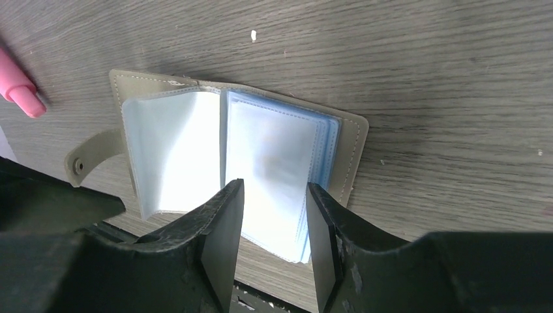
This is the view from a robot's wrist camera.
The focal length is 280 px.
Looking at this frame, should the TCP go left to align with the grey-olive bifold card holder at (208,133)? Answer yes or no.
yes

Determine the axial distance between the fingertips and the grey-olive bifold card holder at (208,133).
3.7 centimeters from the fingertips.

